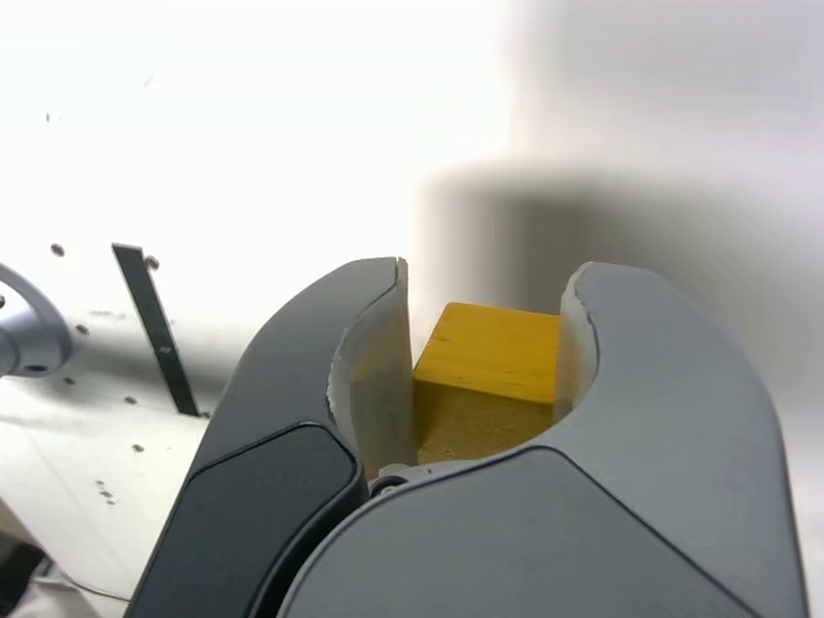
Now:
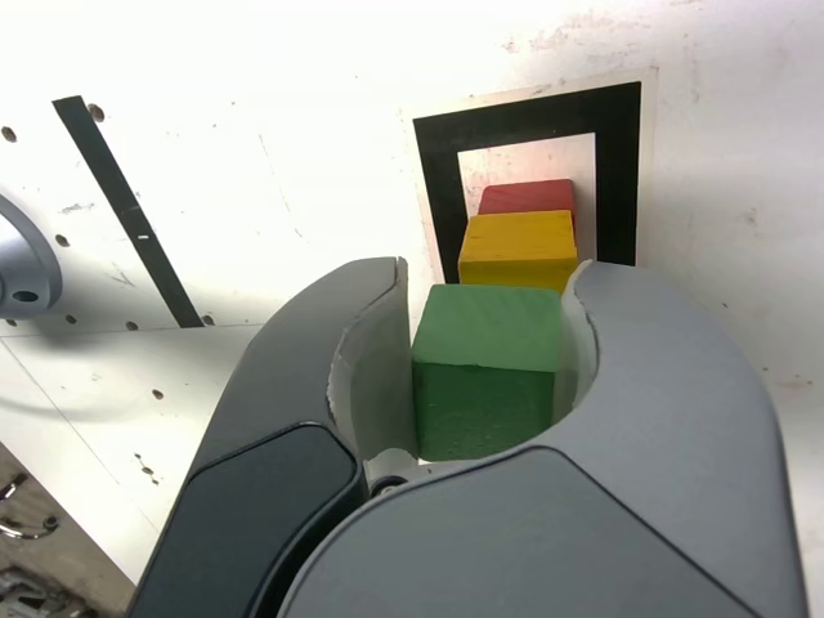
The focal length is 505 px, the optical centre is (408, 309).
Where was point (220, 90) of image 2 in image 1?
[273, 285]
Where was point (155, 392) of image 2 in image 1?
[135, 446]
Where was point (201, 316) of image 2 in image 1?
[200, 411]
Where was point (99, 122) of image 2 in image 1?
[153, 270]
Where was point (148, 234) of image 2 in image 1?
[171, 349]
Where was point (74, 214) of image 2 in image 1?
[102, 317]
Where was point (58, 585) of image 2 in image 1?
out of view
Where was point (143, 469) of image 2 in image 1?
[102, 491]
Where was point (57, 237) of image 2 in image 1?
[78, 326]
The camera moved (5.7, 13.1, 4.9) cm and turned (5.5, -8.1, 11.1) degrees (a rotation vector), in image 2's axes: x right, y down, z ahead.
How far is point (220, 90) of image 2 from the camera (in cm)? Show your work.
Same point in image 1: (273, 285)
Lens distortion: small
Without the rotation = (273, 285) rotated by (-5.5, 8.1, -11.1) degrees = (349, 352)
Parallax in y = 352 − 90 = 262 px
Pixels from centre = 352 − 309 = 43 px
Depth = (focal length × move down − pixels from centre × move ahead) ÷ parallax = (505 × 13.1 − 43 × 4.9) ÷ 262 = (6615.5 − 210.7) ÷ 262 = 6404.8 ÷ 262 = 24.4 cm
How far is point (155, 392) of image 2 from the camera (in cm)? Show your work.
Same point in image 1: (135, 446)
Lens distortion: small
Without the rotation = (135, 446) rotated by (-5.5, 8.1, -11.1) degrees = (248, 532)
Parallax in y = 532 − 392 = 140 px
Pixels from centre = 532 − 309 = 223 px
Depth = (focal length × move down − pixels from centre × move ahead) ÷ parallax = (505 × 13.1 − 223 × 4.9) ÷ 140 = (6615.5 − 1092.7) ÷ 140 = 5522.8 ÷ 140 = 39.4 cm
